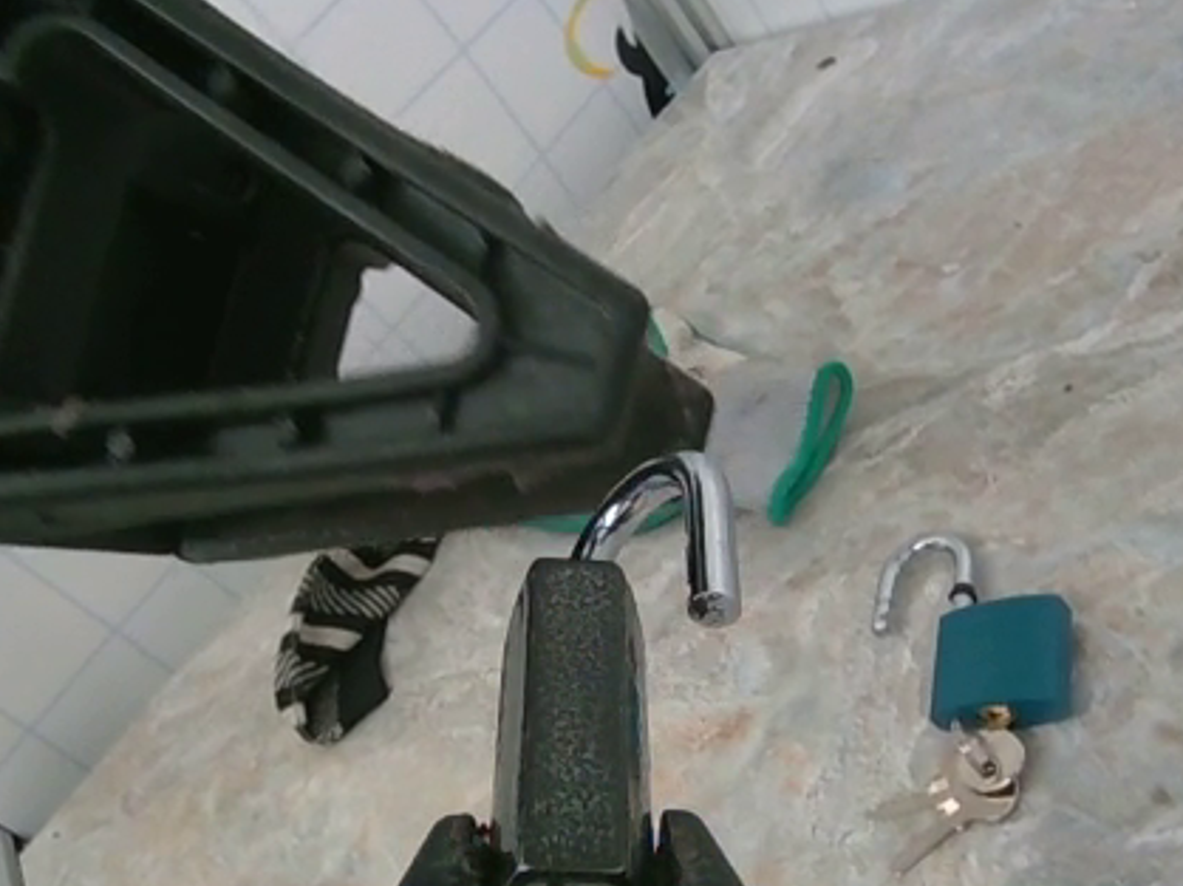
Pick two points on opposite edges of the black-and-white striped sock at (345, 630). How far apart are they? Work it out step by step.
Physical size ≈ 4.7 cm
Opposite edges: (292, 613), (384, 643)
Size in the image = √((384 − 292)² + (643 − 613)²) = 97 px
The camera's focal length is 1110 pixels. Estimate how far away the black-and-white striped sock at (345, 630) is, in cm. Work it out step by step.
Distance = focal length × physical size ÷ size in the image = 1110 × 4.7 ÷ 97 = 53.8 cm
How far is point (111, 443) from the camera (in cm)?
10.5
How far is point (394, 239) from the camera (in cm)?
10.5
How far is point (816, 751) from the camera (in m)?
0.34
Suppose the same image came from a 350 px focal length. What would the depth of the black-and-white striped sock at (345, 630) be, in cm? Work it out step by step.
Distance = focal length × physical size ÷ size in the image = 350 × 4.7 ÷ 97 = 17.0 cm
